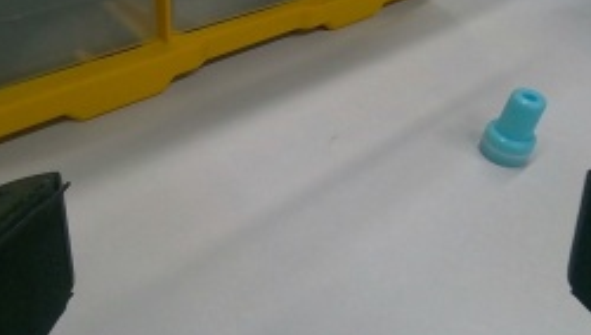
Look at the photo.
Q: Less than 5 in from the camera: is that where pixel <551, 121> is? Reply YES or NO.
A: NO.
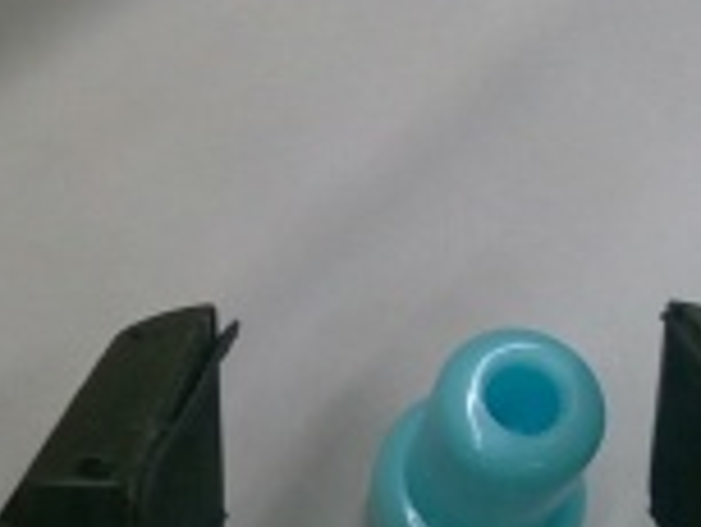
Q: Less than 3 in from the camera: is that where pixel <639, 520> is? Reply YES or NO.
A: NO.
